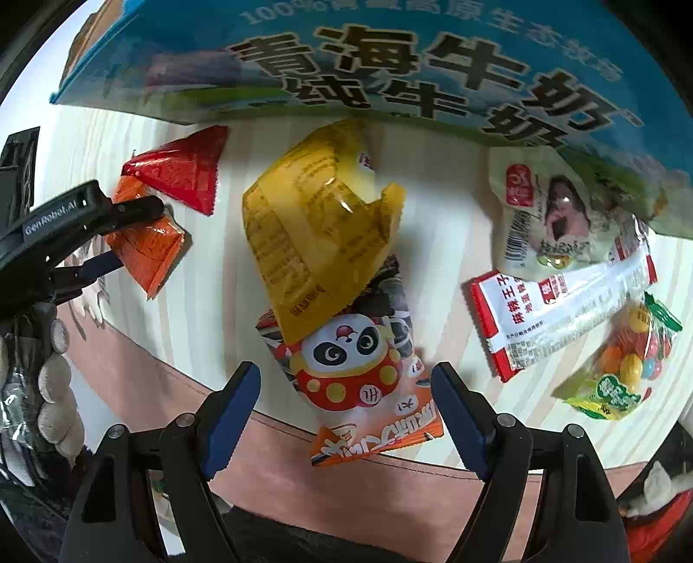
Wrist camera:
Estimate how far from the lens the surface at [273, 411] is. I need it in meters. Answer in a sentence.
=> The range from the camera to the surface at [273, 411] is 0.205 m.
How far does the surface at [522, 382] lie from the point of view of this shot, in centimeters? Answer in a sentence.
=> From the viewpoint of this photo, the surface at [522, 382] is 14.8 cm away.
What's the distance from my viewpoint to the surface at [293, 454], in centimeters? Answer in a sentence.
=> The surface at [293, 454] has a depth from the camera of 21.5 cm.
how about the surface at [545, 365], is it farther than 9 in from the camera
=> no
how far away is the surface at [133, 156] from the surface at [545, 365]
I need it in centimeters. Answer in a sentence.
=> Measured in 3D, the distance from the surface at [545, 365] to the surface at [133, 156] is 39.2 cm.
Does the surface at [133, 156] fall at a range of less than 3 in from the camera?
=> no
